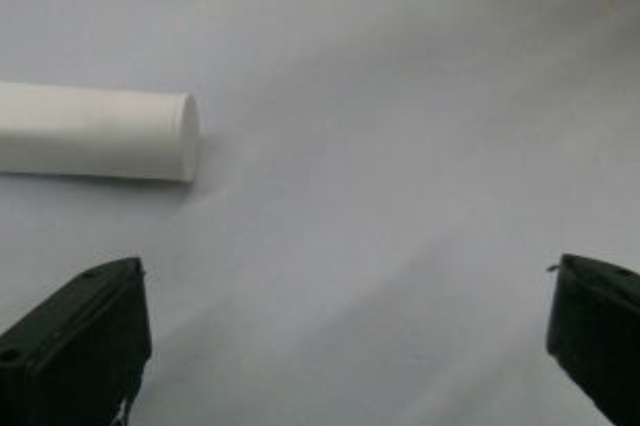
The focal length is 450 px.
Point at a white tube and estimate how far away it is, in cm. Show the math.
Pixel: (34, 125)
Opposite edges: (27, 174), (31, 84)
Size in the image = sqrt((31 - 27)^2 + (174 - 84)^2) = 90 px
Actual size ≈ 2.5 cm
Distance from the camera = focal length * actual size / size in the image = 450 * 2.5 / 90 = 12.5 cm
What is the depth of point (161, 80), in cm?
15.7
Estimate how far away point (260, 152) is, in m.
0.147
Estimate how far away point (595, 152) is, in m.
0.159
